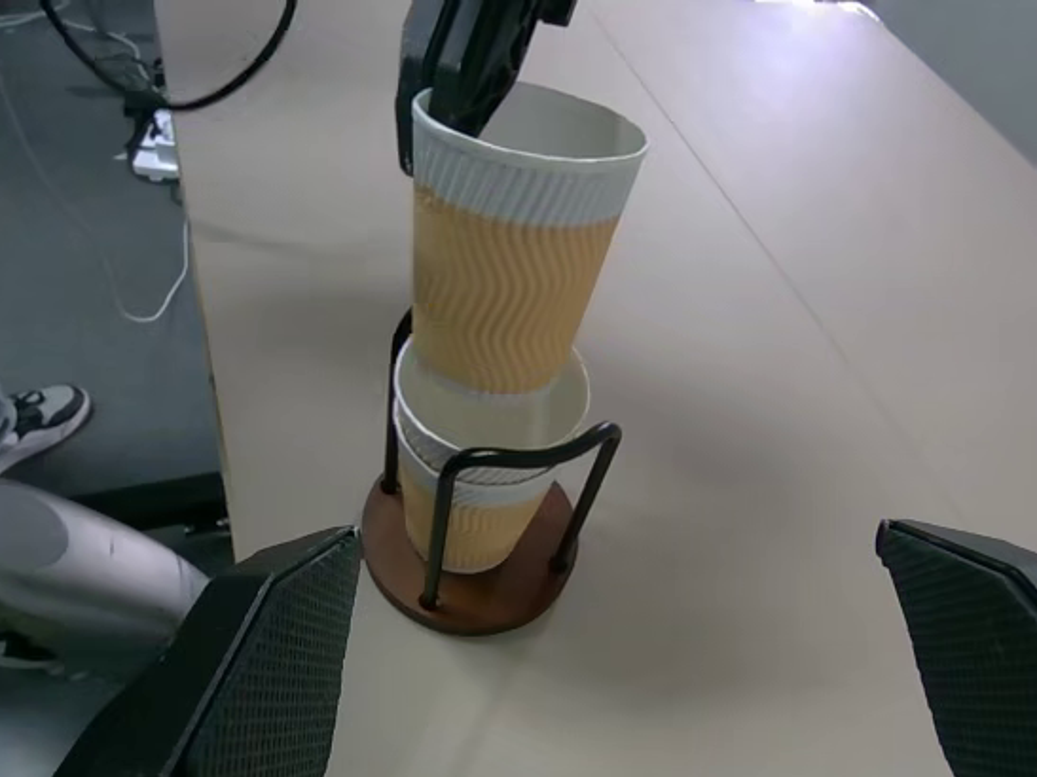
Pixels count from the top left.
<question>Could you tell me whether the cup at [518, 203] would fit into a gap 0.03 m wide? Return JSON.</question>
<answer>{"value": false}</answer>
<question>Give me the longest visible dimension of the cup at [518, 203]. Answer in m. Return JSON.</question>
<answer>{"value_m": 0.09}</answer>
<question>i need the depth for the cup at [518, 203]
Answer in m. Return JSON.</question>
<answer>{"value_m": 0.19}</answer>
